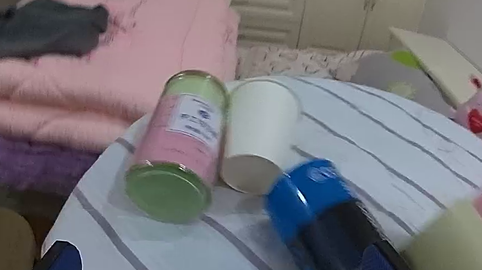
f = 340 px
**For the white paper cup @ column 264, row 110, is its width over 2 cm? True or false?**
true

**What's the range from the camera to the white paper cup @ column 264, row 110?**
The estimated depth of the white paper cup @ column 264, row 110 from the camera is 28.5 cm.

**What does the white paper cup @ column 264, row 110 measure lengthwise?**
The physical length of the white paper cup @ column 264, row 110 comes to roughly 10.4 cm.

